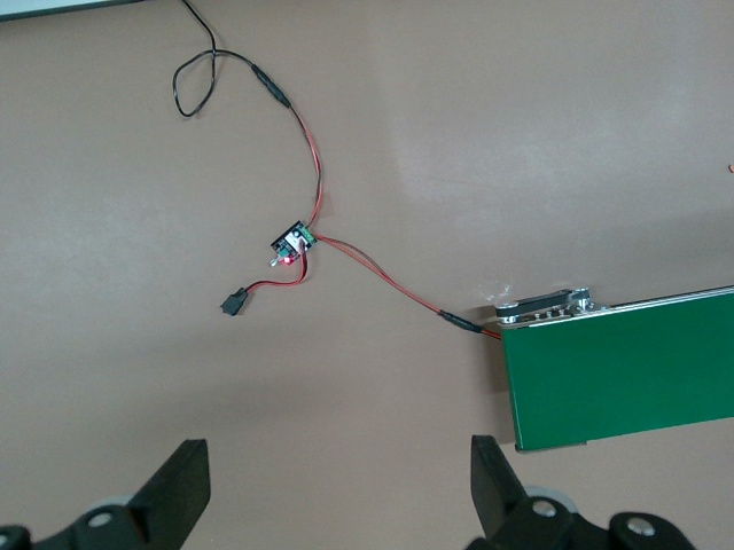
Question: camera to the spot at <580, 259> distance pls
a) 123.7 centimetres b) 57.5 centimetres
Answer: b

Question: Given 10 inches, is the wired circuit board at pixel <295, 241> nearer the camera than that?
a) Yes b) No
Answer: b

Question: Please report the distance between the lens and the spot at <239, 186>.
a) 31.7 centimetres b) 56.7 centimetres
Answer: b

